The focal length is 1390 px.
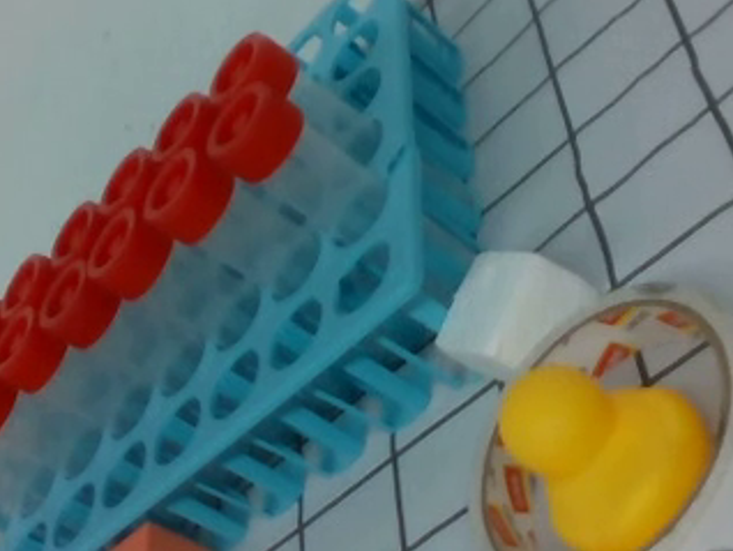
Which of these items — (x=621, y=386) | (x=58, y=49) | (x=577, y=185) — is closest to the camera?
(x=621, y=386)

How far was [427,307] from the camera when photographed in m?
0.386

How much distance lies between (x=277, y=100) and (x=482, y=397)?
0.103 m

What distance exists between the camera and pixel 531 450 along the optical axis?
1.081 ft

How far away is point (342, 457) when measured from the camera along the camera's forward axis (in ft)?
1.414

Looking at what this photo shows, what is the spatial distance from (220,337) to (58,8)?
218mm

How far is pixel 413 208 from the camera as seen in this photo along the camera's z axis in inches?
15.25

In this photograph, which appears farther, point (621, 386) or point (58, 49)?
point (58, 49)

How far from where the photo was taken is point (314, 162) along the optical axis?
0.397 meters

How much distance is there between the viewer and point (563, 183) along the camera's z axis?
42.7 cm

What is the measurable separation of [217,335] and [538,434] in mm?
131

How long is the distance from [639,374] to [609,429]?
3.8 centimetres

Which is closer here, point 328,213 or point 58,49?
point 328,213

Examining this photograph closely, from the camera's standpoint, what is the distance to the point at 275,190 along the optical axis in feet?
1.302

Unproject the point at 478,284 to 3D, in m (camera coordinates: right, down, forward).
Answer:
(0.030, 0.003, 0.386)

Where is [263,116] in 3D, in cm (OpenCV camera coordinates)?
(-2.8, -4.4, 37.9)

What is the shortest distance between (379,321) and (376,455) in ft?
0.212

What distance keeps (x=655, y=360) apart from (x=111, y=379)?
0.172 metres

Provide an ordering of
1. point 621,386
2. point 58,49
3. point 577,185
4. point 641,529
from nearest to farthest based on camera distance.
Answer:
point 641,529
point 621,386
point 577,185
point 58,49

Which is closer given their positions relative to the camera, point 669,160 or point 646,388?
point 646,388

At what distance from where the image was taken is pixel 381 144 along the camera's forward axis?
0.421m

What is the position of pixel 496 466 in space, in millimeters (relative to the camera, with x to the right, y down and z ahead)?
(33, 50, 367)

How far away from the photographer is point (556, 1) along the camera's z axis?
0.481 metres
